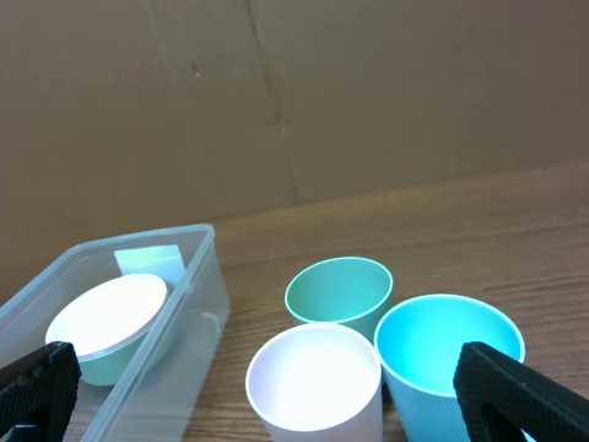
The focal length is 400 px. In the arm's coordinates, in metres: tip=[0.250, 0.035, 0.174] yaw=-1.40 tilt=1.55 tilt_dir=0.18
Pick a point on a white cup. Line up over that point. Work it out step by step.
White cup: pixel (315, 368)
Where the gripper would land: below the picture
Error right in the picture ~ 0.003 m
Error up in the picture ~ 0.104 m
Picture right, in the arm's axes = (cos(yaw), sin(yaw)) = (cos(-1.40), sin(-1.40)) = (0.170, -0.985)
Picture up, in the arm's axes = (-sin(yaw), cos(yaw)) = (0.985, 0.170)
Move = error right * picture right + error up * picture up = 0.003 * (0.170, -0.985) + 0.104 * (0.985, 0.170) = (0.103, 0.015) m
New position = tip + move = (0.250, 0.035) + (0.103, 0.015) = (0.353, 0.050) m
Distance to move = sqrt(0.103**2 + 0.015**2) = 0.104 m
Already lined up (within 0.02 m)? 0.104 >= 0.02, so no
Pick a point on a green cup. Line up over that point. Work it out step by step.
Green cup: pixel (340, 290)
Where the gripper would land: below the picture
Error right in the picture ~ 0.030 m
Error up in the picture ~ 0.199 m
Picture right, in the arm's axes = (cos(yaw), sin(yaw)) = (cos(-1.40), sin(-1.40)) = (0.170, -0.985)
Picture up, in the arm's axes = (-sin(yaw), cos(yaw)) = (0.985, 0.170)
Move = error right * picture right + error up * picture up = 0.030 * (0.170, -0.985) + 0.199 * (0.985, 0.170) = (0.201, 0.004) m
New position = tip + move = (0.250, 0.035) + (0.201, 0.004) = (0.451, 0.039) m
Distance to move = sqrt(0.201**2 + 0.004**2) = 0.201 m
Already lined up (within 0.02 m)? 0.201 >= 0.02, so no
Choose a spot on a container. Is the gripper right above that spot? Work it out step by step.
Container: pixel (138, 410)
Where the gripper would land: below the picture
Error right in the picture ~ -0.112 m
Error up in the picture ~ 0.099 m
Picture right, in the arm's axes = (cos(yaw), sin(yaw)) = (cos(-1.40), sin(-1.40)) = (0.170, -0.985)
Picture up, in the arm's axes = (-sin(yaw), cos(yaw)) = (0.985, 0.170)
Move = error right * picture right + error up * picture up = -0.112 * (0.170, -0.985) + 0.099 * (0.985, 0.170) = (0.078, 0.127) m
New position = tip + move = (0.250, 0.035) + (0.078, 0.127) = (0.328, 0.162) m
Distance to move = sqrt(0.078**2 + 0.127**2) = 0.149 m
Lined up (within 0.02 m)? 0.149 >= 0.02, so no
